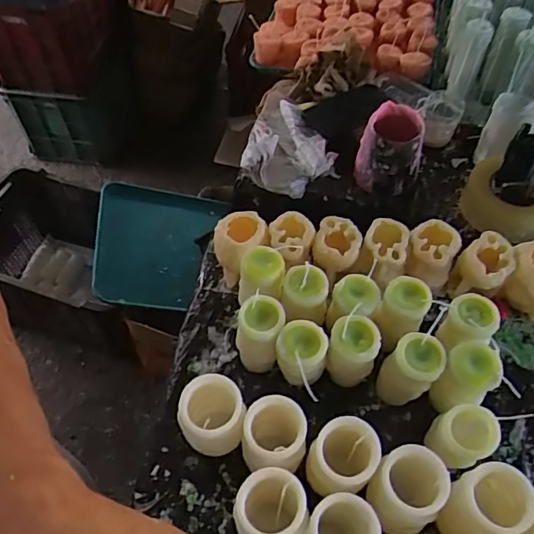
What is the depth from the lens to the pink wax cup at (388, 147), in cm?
79.4
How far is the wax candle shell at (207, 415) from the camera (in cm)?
54.1
